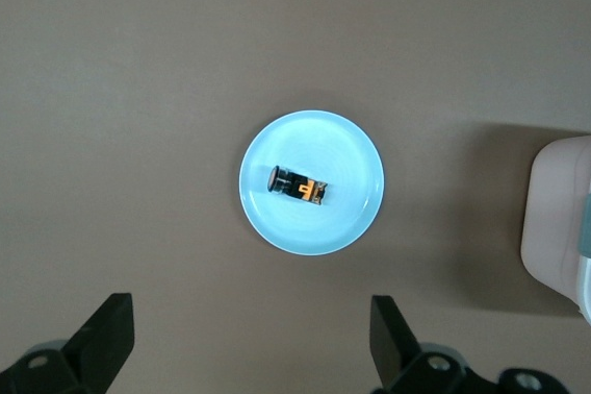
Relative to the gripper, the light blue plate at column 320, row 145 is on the right.
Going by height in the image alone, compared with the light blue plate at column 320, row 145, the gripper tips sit lower.
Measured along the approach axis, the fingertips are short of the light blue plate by 0.37 m.
